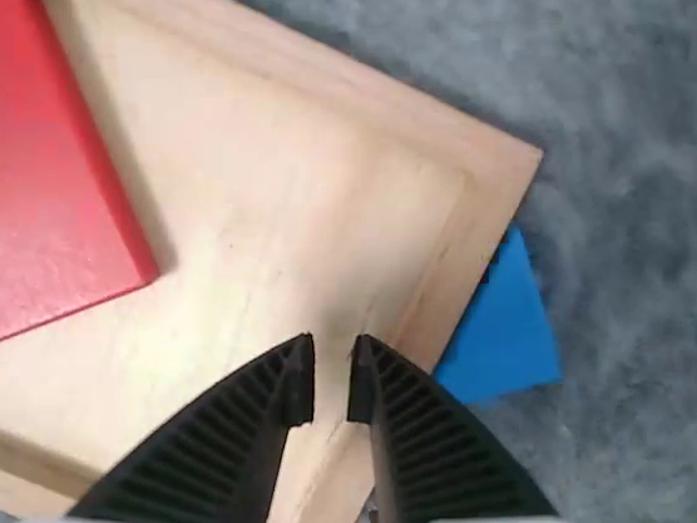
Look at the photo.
### Say the depth of the point at (648, 480). Answer in centimetres. A rough figure will do. Reply in plain English.
From the viewpoint of this photo, the point at (648, 480) is 14 cm away.

### Estimate depth: the point at (433, 501). Answer in centimetres. A rough figure will do. Reply in plain English.
Looking through the camera, the point at (433, 501) is about 8 cm away.

### How far off is the point at (280, 294) from the point at (302, 64)? Answer in centimetres. A rough figure will do. Reply in plain English.
The straight-line distance between the point at (302, 64) and the point at (280, 294) is 5 cm.

### Depth estimate for the point at (280, 294), please. Answer in centimetres. A rough figure will do. Reply in plain English.
From the viewpoint of this photo, the point at (280, 294) is 13 cm away.

